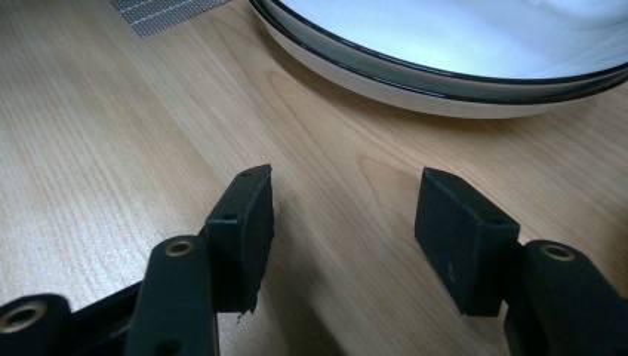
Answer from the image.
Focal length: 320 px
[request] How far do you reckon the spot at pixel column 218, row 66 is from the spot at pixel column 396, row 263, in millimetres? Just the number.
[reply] 114
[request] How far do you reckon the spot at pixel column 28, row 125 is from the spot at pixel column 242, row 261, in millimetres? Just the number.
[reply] 122
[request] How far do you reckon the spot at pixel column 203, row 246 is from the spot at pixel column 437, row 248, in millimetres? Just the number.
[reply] 57
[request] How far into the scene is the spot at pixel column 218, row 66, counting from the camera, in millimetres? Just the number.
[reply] 147
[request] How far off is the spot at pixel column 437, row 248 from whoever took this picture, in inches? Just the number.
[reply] 3.3
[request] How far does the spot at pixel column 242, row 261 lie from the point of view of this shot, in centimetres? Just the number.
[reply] 6.6
